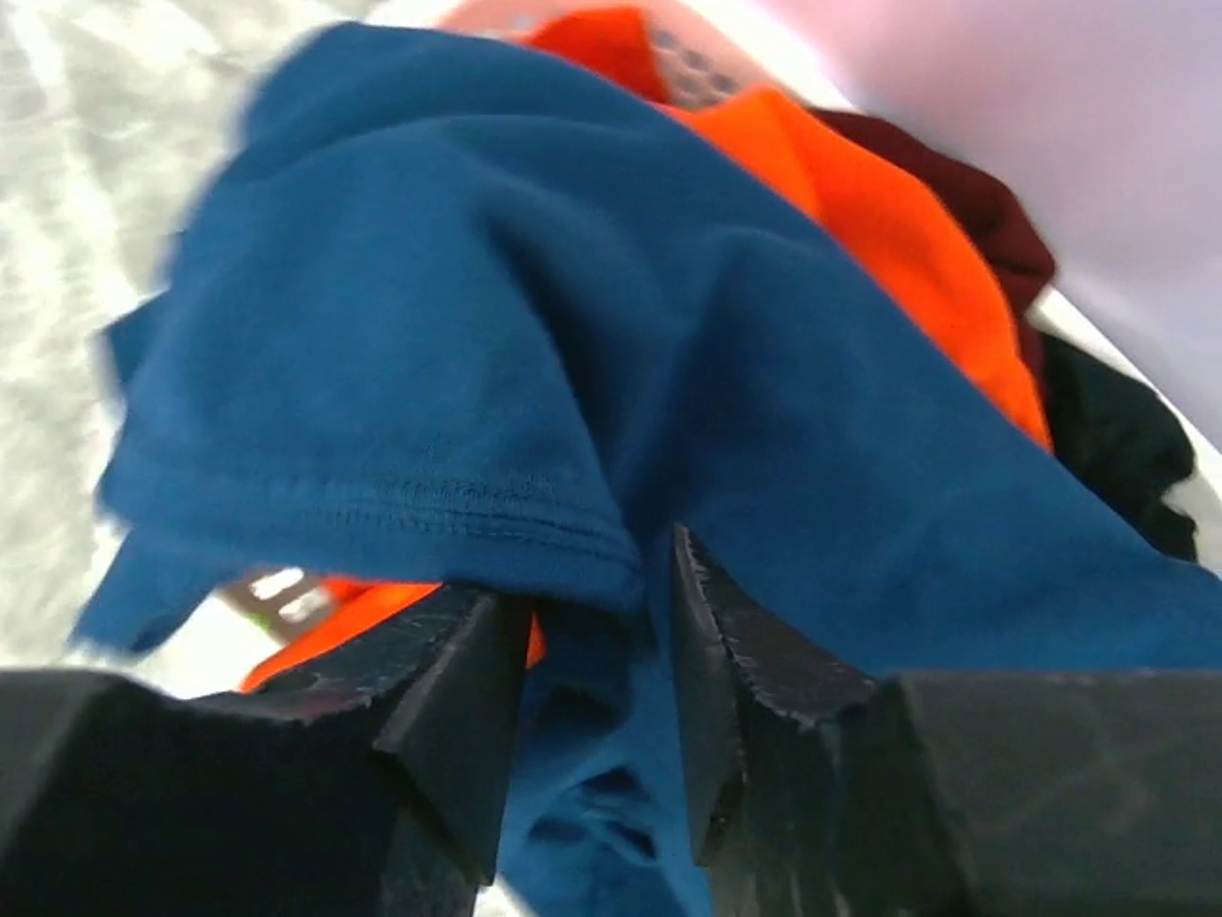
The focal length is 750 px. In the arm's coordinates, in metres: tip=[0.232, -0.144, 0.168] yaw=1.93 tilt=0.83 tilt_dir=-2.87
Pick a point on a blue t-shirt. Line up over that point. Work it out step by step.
Blue t-shirt: pixel (480, 325)
Going straight down, the gripper lands at: (599, 548)
Error right in the picture: about -0.021 m
Error up in the picture: about 0.040 m
Picture right, in the arm's axes = (cos(yaw), sin(yaw)) = (cos(1.93), sin(1.93)) = (-0.352, 0.936)
Picture up, in the arm's axes = (-sin(yaw), cos(yaw)) = (-0.936, -0.352)
Move = error right * picture right + error up * picture up = -0.021 * (-0.352, 0.936) + 0.040 * (-0.936, -0.352) = (-0.030, -0.034) m
New position = tip + move = (0.232, -0.144) + (-0.030, -0.034) = (0.202, -0.178) m
Distance to move = sqrt((-0.030)^2 + (-0.034)^2) = 0.045 m
Lined up before the move (within 0.02 m)? 0.045 >= 0.02, so no
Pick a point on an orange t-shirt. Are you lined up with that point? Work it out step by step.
Orange t-shirt: pixel (879, 213)
Going straight down, the gripper lands at: (599, 548)
Error right in the picture: about 0.077 m
Error up in the picture: about 0.081 m
Picture right, in the arm's axes = (cos(yaw), sin(yaw)) = (cos(1.93), sin(1.93)) = (-0.352, 0.936)
Picture up, in the arm's axes = (-sin(yaw), cos(yaw)) = (-0.936, -0.352)
Move = error right * picture right + error up * picture up = 0.077 * (-0.352, 0.936) + 0.081 * (-0.936, -0.352) = (-0.103, 0.044) m
New position = tip + move = (0.232, -0.144) + (-0.103, 0.044) = (0.129, -0.100) m
Distance to move = sqrt((-0.103)^2 + 0.044^2) = 0.112 m
Lined up (within 0.02 m)? 0.112 >= 0.02, so no
